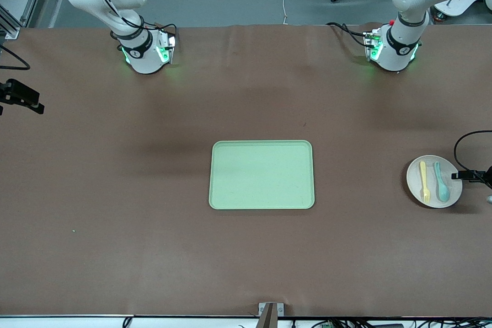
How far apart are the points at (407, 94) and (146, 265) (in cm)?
119.3
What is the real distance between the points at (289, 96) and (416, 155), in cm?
54.5
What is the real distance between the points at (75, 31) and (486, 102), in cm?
181.9
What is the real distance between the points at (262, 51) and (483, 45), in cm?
97.5
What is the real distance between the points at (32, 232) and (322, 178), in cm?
105.7
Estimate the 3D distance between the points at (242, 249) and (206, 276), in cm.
14.6
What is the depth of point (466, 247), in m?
1.03
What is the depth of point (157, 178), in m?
1.14
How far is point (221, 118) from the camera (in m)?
1.22
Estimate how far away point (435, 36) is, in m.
1.35
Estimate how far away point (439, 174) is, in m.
1.11
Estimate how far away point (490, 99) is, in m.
1.24
